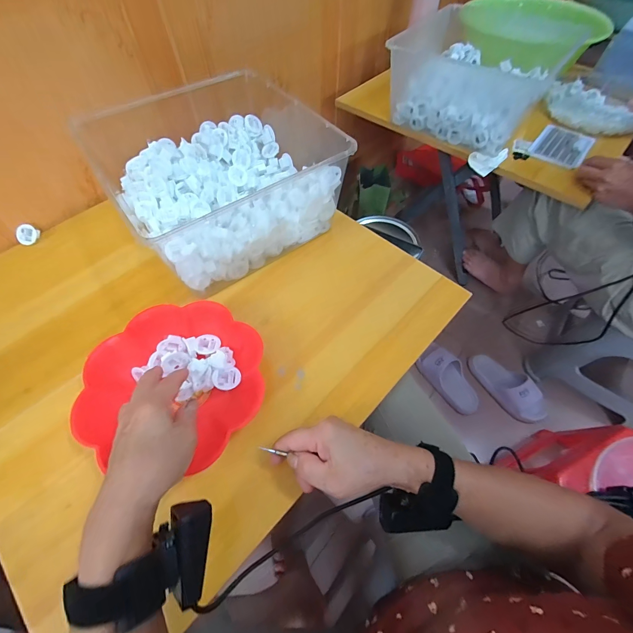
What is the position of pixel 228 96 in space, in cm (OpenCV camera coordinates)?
(-17.4, -43.6, 61.3)

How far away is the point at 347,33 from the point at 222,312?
81.2 cm

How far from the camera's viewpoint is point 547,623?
19.3 cm

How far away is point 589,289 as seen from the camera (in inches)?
26.33

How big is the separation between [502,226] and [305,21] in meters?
0.67

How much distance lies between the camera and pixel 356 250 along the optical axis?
50.3 cm

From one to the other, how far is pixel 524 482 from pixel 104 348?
0.47m

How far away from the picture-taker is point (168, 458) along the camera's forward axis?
0.25 m

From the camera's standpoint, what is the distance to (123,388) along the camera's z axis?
36.1 cm

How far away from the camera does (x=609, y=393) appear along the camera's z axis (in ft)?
2.60

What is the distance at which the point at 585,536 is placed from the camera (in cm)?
27.3

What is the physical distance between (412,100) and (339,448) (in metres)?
0.69

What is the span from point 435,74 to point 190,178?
1.854ft

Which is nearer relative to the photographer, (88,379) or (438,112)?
(88,379)

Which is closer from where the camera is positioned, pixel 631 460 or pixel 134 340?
pixel 134 340

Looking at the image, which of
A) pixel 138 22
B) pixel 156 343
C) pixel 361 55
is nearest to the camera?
pixel 156 343

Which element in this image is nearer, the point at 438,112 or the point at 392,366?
the point at 392,366

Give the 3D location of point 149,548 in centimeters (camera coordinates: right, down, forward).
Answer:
(-12.2, 17.0, 22.7)

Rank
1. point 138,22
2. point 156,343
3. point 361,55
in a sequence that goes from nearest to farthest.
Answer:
point 156,343 → point 138,22 → point 361,55

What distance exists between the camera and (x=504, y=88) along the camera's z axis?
1.912 ft

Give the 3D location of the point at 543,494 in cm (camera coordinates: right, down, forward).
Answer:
(21.8, 17.1, 29.8)

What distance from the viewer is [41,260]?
0.50 m

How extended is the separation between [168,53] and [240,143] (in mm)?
180
